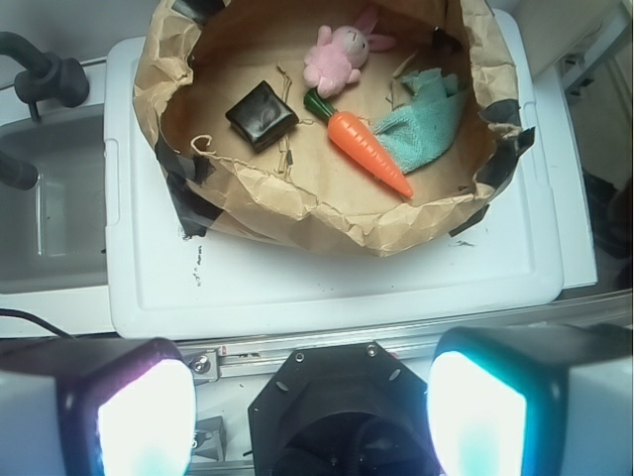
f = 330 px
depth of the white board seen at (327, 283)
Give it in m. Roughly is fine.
0.29 m

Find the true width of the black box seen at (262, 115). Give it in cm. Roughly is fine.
5 cm

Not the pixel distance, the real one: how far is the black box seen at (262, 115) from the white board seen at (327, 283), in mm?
155 mm

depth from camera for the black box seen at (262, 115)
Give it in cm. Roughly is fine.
28 cm

